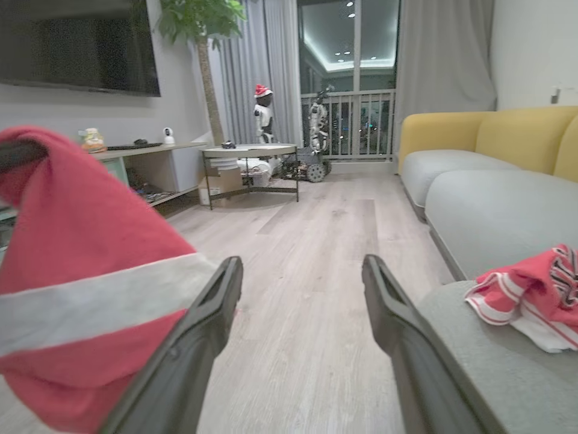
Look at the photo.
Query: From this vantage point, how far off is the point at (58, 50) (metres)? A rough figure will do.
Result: 1.8 meters.
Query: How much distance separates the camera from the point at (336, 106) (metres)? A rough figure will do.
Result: 4.0 meters.
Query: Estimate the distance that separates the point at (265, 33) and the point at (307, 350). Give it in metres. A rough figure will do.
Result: 3.8 meters.
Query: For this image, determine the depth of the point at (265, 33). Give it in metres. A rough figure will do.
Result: 3.7 meters.
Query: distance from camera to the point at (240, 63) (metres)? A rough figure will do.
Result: 3.7 meters.
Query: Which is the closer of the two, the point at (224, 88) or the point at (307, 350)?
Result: The point at (307, 350).
